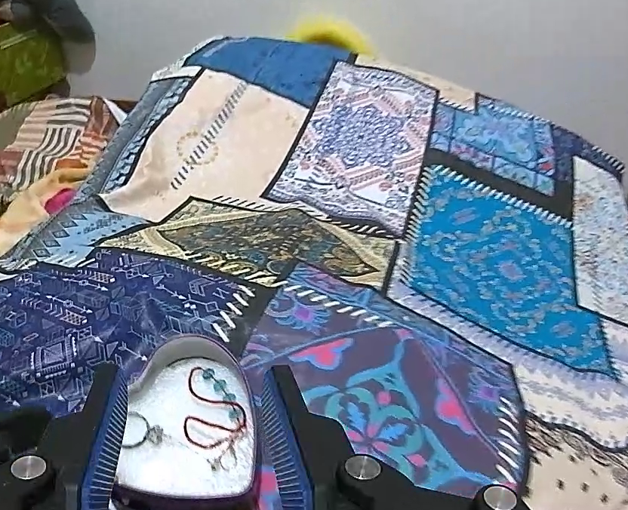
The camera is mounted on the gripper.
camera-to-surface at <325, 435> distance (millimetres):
93
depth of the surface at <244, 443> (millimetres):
224
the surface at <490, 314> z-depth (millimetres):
431
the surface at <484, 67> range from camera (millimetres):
1246
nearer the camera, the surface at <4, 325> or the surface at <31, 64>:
surface at <4, 325>
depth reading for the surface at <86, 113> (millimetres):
920
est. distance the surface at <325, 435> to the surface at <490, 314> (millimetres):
379
